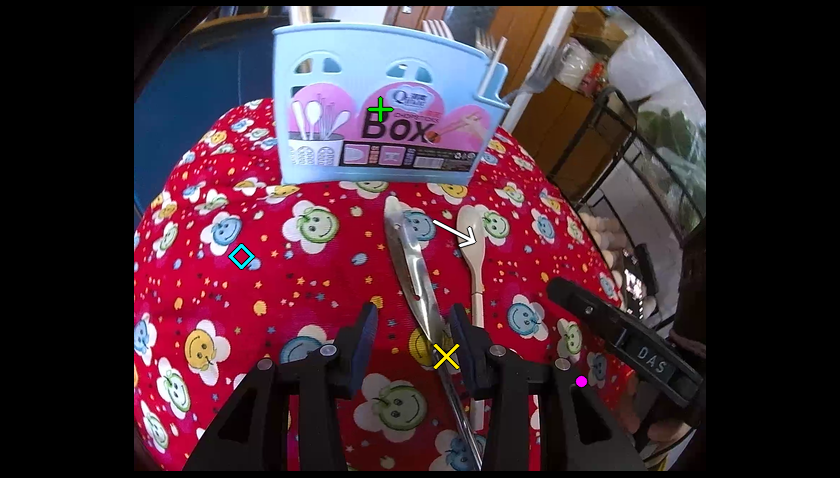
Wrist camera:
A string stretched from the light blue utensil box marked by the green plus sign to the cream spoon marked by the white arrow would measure 0.119 meters.
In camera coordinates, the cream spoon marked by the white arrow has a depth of 0.166 meters.
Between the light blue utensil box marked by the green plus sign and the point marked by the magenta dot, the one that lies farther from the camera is the light blue utensil box marked by the green plus sign.
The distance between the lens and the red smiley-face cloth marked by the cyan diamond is 0.114 meters.
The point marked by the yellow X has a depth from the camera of 0.117 meters.
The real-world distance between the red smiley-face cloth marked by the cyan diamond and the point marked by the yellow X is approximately 0.146 meters.
